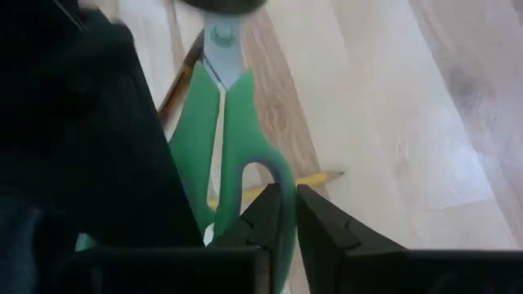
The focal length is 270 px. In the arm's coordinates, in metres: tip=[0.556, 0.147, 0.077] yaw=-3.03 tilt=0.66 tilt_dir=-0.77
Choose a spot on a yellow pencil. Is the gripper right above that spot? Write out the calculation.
Yellow pencil: at (315, 180)
Where the gripper would land: (330, 190)
Gap right in the image ≈ -0.010 m
Gap up in the image ≈ 0.007 m
Image right, in the arm's axes = (cos(yaw), sin(yaw)) = (cos(-3.03), sin(-3.03)) = (-0.994, -0.111)
Image up, in the arm's axes = (-sin(yaw), cos(yaw)) = (0.111, -0.994)
Move = gap right × image right + gap up × image up = -0.010 × (-0.994, -0.111) + 0.007 × (0.111, -0.994) = (0.011, -0.006) m
Target = tip + move = (0.556, 0.147) + (0.011, -0.006) = (0.567, 0.141) m
Length of the move = √(0.011² + (-0.006)²) = 0.013 m
Lined up (within 0.02 m)? 0.013 < 0.02, so yes
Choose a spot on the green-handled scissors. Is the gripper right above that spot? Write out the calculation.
Green-handled scissors: at (248, 148)
Where the gripper would land: (330, 190)
Gap right in the image ≈ -0.012 m
Gap up in the image ≈ 0.018 m
Image right, in the arm's axes = (cos(yaw), sin(yaw)) = (cos(-3.03), sin(-3.03)) = (-0.994, -0.111)
Image up, in the arm's axes = (-sin(yaw), cos(yaw)) = (0.111, -0.994)
Move = gap right × image right + gap up × image up = -0.012 × (-0.994, -0.111) + 0.018 × (0.111, -0.994) = (0.014, -0.017) m
Target = tip + move = (0.556, 0.147) + (0.014, -0.017) = (0.570, 0.130) m
Length of the move = √(0.014² + (-0.017)²) = 0.022 m
Lined up (within 0.02 m)? 0.022 ≥ 0.02, so no
